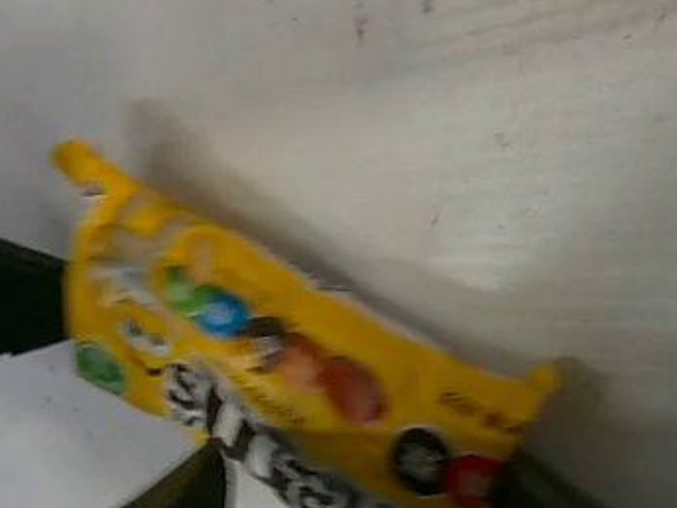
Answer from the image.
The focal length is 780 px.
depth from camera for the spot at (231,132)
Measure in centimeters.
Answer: 17.7 centimeters
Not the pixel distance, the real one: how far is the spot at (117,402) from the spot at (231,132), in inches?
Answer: 4.2 inches
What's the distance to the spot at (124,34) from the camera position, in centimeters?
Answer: 19.3 centimeters
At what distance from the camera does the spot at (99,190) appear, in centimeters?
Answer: 17.7 centimeters
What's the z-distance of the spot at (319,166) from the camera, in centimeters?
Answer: 16.2 centimeters
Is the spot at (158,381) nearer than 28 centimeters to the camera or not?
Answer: yes
